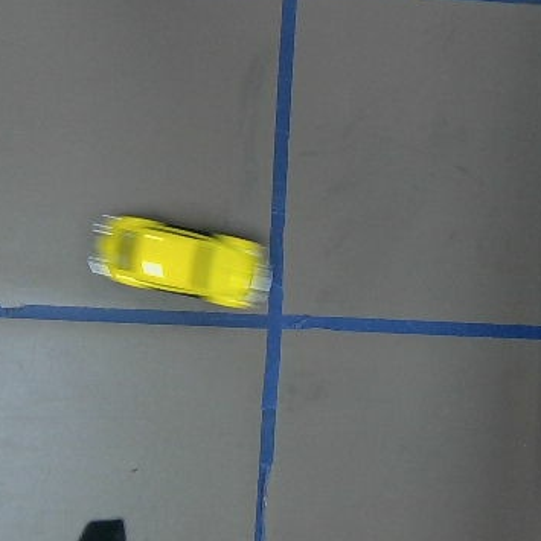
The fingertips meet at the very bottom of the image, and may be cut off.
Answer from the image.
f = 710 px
Prompt: In gripper coordinates, how is the yellow beetle car offset from the fingertips?
Response: left 5.8 centimeters; up 2.7 centimeters; forward 32.4 centimeters

